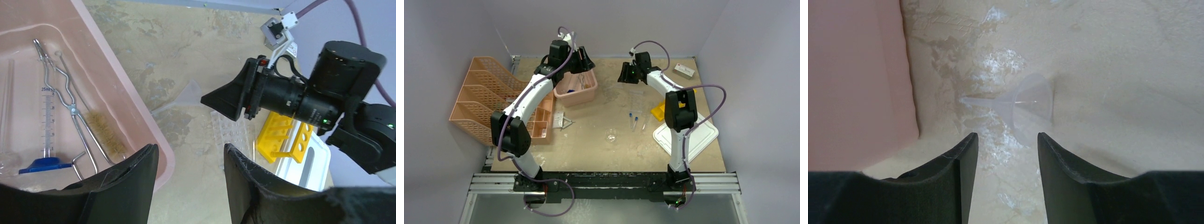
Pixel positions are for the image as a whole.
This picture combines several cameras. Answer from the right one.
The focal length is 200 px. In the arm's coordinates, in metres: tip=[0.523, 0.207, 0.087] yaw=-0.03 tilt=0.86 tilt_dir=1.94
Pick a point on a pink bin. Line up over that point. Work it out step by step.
Pink bin: pixel (859, 79)
Spot straight below the gripper: (1035, 121)
Offset right in the image ≈ -0.163 m
Offset up in the image ≈ 0.044 m
Image right, in the arm's axes = (cos(yaw), sin(yaw)) = (cos(-0.03), sin(-0.03)) = (1.000, -0.030)
Image up, in the arm's axes = (-sin(yaw), cos(yaw)) = (0.030, 1.000)
Move = offset right × image right + offset up × image up = -0.163 × (1.000, -0.030) + 0.044 × (0.030, 1.000) = (-0.162, 0.049) m
New position = tip + move = (0.523, 0.207) + (-0.162, 0.049) = (0.361, 0.256) m
Length of the move = √((-0.162)² + 0.049²) = 0.169 m
Lined up before the move (within 0.02 m)? 0.169 ≥ 0.02, so no
